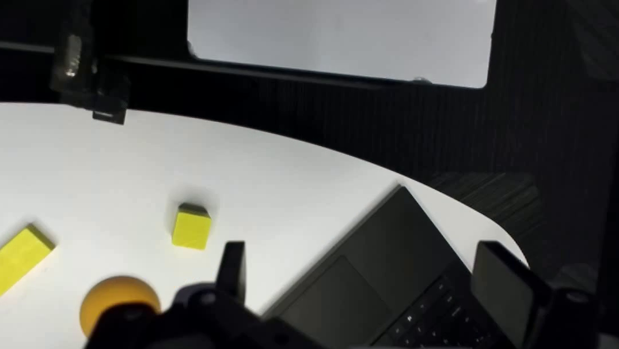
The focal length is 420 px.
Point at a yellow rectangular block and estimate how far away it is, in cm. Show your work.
Position in the image: (192, 228)
Endpoints: (188, 247), (195, 208)
Size in the image = sqrt((195 - 188)^2 + (247 - 208)^2) = 40 px
Physical size ≈ 3.6 cm
Depth = focal length * physical size / size in the image = 420 * 3.6 / 40 = 37.8 cm
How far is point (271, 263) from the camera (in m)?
0.431
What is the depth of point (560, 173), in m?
1.551
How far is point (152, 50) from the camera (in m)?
0.251
